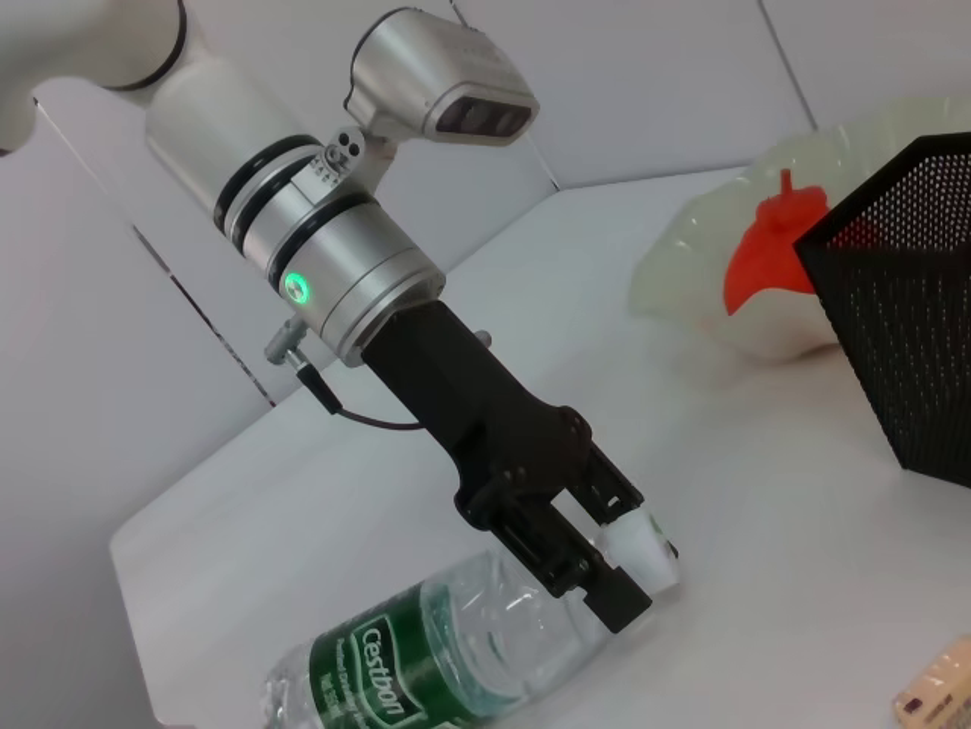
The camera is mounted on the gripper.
(1) Longest side of the white cap at (645,552) — how long (inches)? Tell me briefly.
Solution: The object referred to as the white cap at (645,552) is roughly 1.2 inches long.
(2) width of the white cap at (645,552) (inches)? Tell me briefly.
Solution: The white cap at (645,552) is roughly 0.8 inches across.
(3) Along the viewing direction, how far away is the white cap at (645,552) (inches)? Tell me briefly.
Solution: The distance from the camera to the white cap at (645,552) is 13.8 inches.
